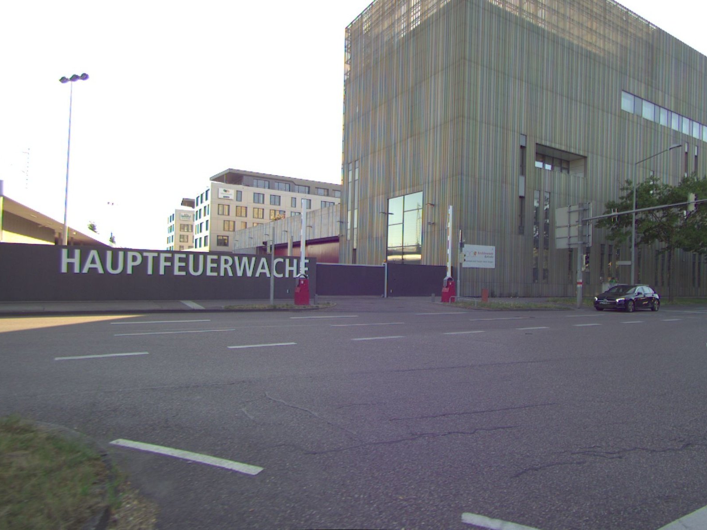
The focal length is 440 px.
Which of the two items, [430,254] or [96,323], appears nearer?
[96,323]

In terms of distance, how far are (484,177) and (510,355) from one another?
27.1 m

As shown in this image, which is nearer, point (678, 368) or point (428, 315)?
point (678, 368)

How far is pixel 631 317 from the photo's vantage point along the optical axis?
56.5 feet

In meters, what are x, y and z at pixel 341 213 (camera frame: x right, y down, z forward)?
(-1.23, -5.26, 46.25)

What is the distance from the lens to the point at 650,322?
15304 mm

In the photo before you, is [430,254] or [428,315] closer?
[428,315]

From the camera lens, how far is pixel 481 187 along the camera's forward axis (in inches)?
1300

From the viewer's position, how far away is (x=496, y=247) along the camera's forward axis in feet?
111

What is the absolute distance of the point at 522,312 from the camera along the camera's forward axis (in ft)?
64.6

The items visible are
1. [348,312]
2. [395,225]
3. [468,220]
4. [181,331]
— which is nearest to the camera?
[181,331]

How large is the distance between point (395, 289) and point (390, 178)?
510 inches

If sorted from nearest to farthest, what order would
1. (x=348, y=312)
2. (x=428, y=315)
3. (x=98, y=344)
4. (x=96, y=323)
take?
(x=98, y=344)
(x=96, y=323)
(x=428, y=315)
(x=348, y=312)

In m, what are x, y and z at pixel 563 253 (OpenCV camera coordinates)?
(18.33, -0.95, 38.22)

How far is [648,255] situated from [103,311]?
49787 mm

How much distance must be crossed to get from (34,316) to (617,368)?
15994mm

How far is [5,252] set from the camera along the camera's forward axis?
18189mm

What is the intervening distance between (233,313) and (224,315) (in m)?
1.22

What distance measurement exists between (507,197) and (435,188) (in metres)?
5.98

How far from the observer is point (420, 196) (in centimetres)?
3512

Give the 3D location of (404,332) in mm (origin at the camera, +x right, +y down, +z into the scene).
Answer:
(1336, 1698, 11398)

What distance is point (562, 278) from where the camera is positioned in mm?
38280

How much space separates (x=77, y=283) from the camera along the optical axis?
64.1ft
